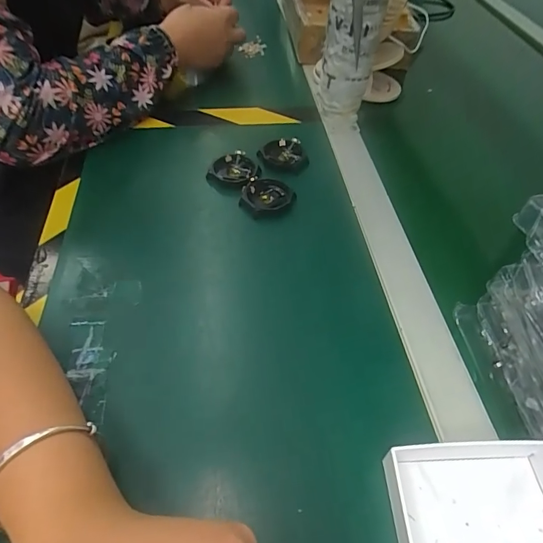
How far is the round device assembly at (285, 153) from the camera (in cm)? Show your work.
Edges: (256, 155), (306, 155)
Actual span ≈ 5.7 cm
Span in the image = 306 − 256 = 50 px
Focal length ≈ 410 px
Depth = focal length × actual span / span in the image = 410 × 5.7 / 50 = 46.7 cm
